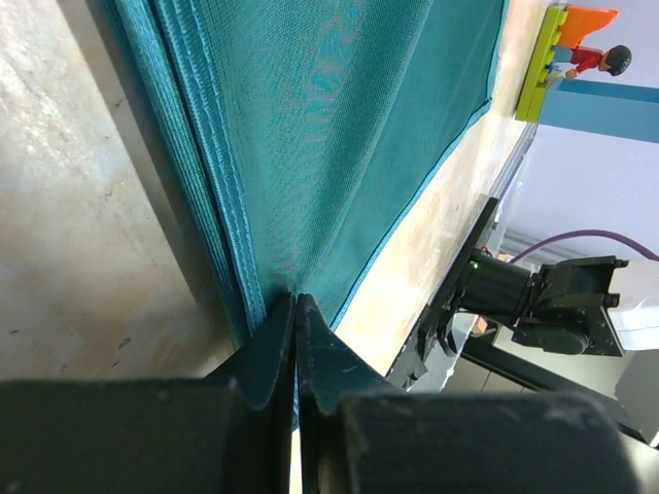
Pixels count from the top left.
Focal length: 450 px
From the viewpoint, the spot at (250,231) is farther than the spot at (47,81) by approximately 55 millimeters.
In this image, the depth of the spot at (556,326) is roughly 414 millimeters.
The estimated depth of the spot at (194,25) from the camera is 72 millimeters.
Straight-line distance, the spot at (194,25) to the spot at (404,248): 209 millimeters.
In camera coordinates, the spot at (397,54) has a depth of 148 millimeters.
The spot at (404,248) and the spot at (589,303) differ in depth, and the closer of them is the spot at (404,248).
